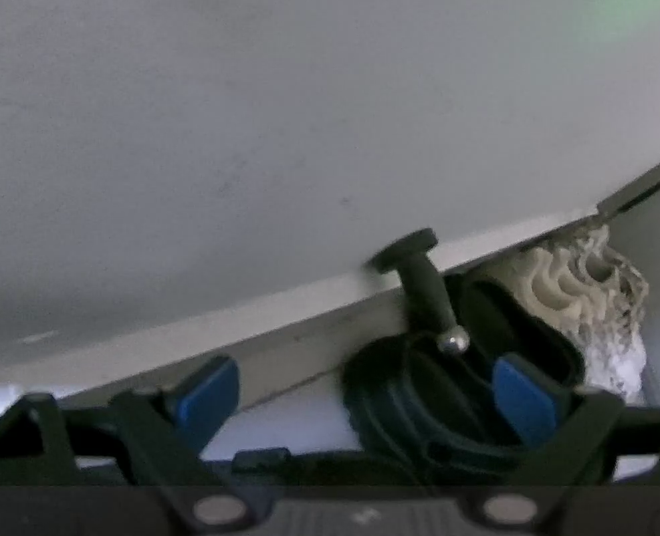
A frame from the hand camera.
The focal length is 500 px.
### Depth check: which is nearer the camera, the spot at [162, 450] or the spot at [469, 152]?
the spot at [162, 450]

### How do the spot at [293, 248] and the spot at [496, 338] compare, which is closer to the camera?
the spot at [293, 248]

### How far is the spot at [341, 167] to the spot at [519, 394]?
around 3 inches

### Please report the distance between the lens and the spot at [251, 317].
around 10 inches

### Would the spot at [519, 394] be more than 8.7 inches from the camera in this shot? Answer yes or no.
no

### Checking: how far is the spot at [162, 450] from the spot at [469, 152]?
around 7 inches

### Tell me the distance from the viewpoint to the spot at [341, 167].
around 6 inches

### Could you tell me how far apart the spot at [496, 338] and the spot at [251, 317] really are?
around 10 inches

